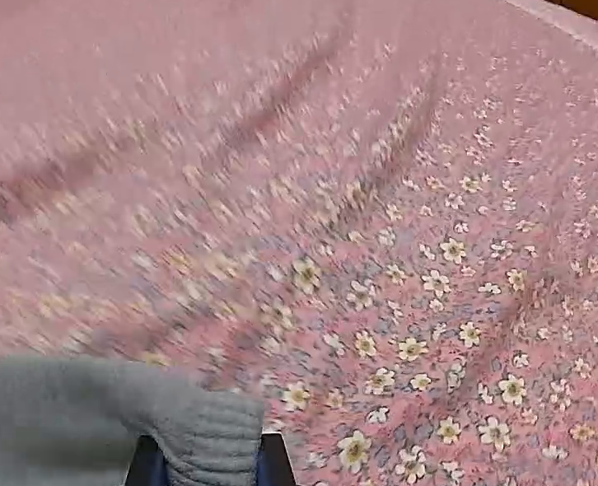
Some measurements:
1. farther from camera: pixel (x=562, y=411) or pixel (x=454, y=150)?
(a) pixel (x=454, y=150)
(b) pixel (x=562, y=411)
a
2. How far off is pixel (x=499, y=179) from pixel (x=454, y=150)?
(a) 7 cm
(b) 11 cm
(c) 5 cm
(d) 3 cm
d
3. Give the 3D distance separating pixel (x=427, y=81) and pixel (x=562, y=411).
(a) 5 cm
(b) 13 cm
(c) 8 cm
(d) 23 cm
d
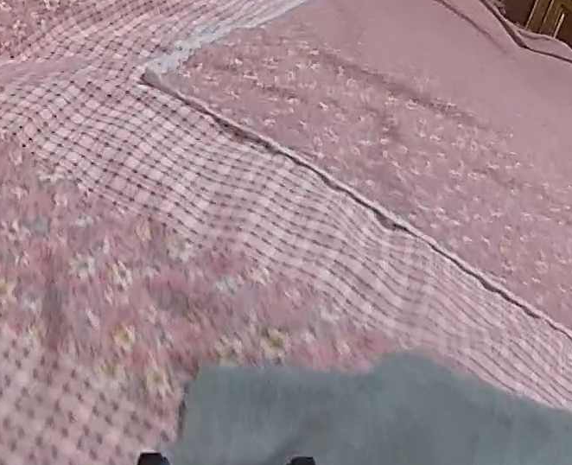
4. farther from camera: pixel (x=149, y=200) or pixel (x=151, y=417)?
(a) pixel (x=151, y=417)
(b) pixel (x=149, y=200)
b
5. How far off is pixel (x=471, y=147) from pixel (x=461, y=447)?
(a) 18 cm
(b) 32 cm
b
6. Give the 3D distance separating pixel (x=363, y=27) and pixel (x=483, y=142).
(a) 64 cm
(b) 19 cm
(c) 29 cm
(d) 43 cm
c
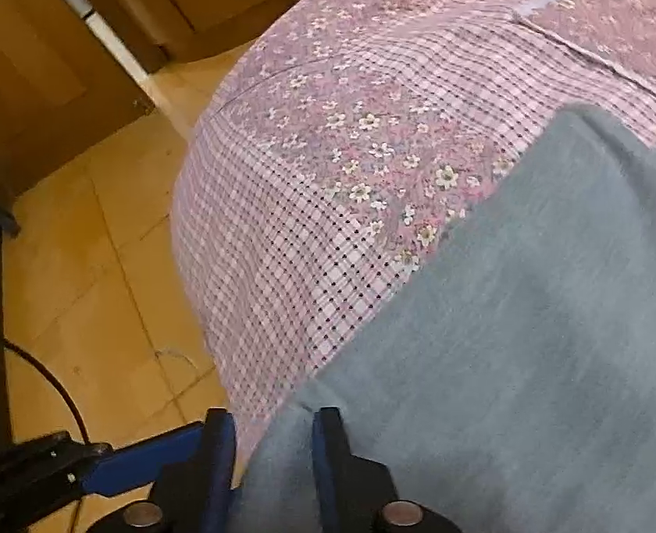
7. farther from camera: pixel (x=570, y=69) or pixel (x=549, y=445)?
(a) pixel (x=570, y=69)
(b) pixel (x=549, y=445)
a
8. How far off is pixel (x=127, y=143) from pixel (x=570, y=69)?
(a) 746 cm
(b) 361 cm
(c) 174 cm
c
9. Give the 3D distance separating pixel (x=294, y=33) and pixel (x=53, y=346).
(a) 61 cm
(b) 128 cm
b
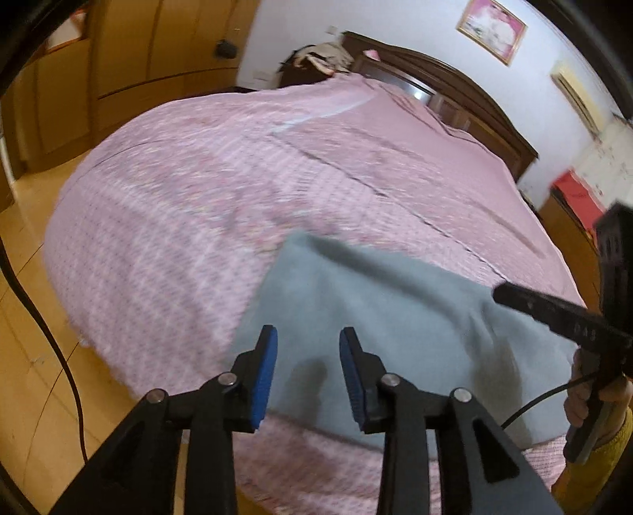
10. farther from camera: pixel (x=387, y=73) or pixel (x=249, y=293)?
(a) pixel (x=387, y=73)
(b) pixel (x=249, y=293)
a
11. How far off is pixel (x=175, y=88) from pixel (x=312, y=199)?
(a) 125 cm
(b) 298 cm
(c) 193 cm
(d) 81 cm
c
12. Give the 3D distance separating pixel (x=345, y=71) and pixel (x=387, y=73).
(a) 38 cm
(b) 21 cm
a
